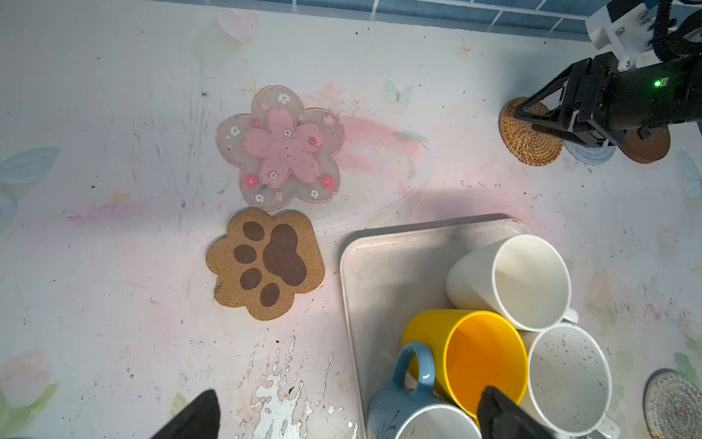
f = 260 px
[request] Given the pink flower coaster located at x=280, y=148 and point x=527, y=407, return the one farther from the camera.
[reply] The pink flower coaster located at x=280, y=148 is the farther one.
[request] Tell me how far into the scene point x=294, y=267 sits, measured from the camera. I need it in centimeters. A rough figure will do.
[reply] Roughly 30 centimeters.
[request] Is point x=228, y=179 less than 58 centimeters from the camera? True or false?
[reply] True
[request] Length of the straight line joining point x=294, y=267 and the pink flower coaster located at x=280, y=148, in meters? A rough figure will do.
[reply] About 0.14 meters.
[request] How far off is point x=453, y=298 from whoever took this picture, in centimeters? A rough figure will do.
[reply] Around 31 centimeters.
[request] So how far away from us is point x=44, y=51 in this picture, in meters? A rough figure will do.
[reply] Depth: 0.31 meters.
